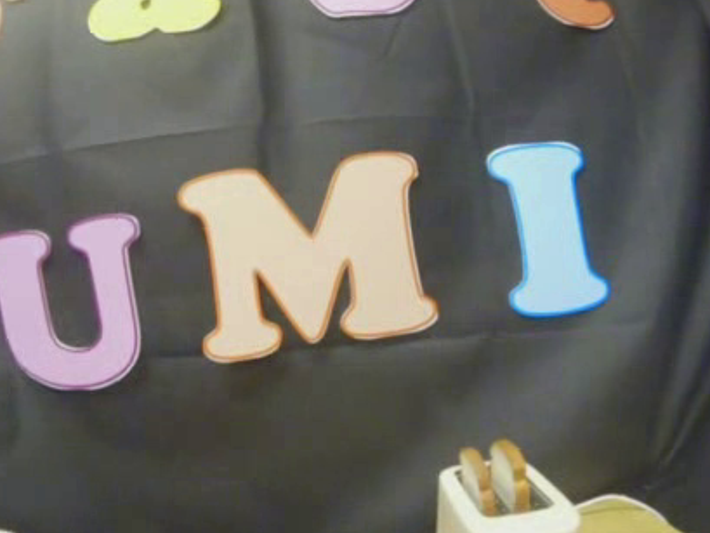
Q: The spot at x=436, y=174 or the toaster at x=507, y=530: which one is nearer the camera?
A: toaster at x=507, y=530
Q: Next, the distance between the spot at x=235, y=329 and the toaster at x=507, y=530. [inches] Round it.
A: 20
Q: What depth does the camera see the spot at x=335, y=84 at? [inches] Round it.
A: 32
